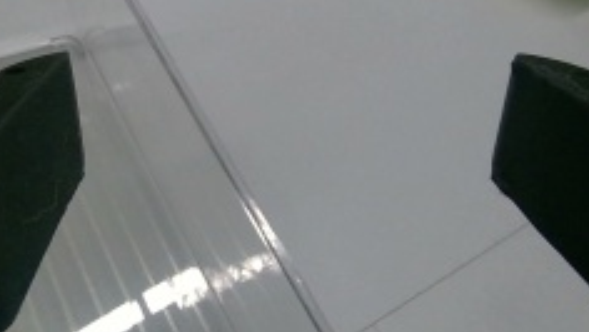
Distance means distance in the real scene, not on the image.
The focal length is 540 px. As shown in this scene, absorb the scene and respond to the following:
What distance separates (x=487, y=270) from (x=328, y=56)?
129mm

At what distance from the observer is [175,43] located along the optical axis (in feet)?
0.861

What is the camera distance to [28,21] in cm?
24.7

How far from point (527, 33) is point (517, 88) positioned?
26.5 cm

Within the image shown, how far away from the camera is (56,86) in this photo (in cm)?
9.1

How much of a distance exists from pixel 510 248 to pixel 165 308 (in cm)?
15.3

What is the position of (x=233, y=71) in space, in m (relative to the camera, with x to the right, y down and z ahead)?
(-0.030, -0.047, 0.263)

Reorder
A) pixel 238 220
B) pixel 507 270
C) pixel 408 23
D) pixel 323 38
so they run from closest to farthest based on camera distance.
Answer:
pixel 238 220 < pixel 507 270 < pixel 323 38 < pixel 408 23

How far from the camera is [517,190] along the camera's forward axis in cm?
10.1

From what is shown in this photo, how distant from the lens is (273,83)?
0.265 m

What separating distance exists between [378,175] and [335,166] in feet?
0.066

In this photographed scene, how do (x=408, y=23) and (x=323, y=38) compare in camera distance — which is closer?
(x=323, y=38)

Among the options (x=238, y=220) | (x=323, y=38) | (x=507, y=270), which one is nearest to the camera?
(x=238, y=220)

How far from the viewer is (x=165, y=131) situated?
0.236 m

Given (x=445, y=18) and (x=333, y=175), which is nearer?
(x=333, y=175)

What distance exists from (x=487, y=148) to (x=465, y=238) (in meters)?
0.055

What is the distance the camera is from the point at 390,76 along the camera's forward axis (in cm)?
28.7

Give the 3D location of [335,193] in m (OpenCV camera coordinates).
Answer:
(0.018, 0.012, 0.242)

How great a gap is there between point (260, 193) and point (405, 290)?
7.1 centimetres

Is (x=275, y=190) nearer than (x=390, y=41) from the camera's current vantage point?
Yes

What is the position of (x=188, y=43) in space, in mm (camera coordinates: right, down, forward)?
(-53, -61, 264)

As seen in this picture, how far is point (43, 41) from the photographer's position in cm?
24.4

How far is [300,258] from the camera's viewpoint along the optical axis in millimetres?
222
